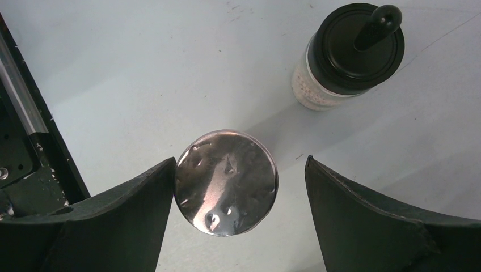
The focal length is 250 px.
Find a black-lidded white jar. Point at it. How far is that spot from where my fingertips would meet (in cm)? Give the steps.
Where the fingertips would meet: at (239, 163), depth: about 14.9 cm
Black-lidded white jar: at (351, 59), depth: about 16.7 cm
Ahead = object depth - fingertip depth = 16.7 - 14.9 = 1.8 cm
Right of the fingertips: about 7.7 cm
Down from the fingertips: about -7.0 cm
Distance = sqrt(ahead^2 + right^2 + down^2) = sqrt(1.8^2 + 7.7^2 + (-7.0)^2) = 10.6 cm
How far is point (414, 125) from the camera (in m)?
0.271
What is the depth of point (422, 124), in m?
0.271
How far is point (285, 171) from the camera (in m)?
0.276
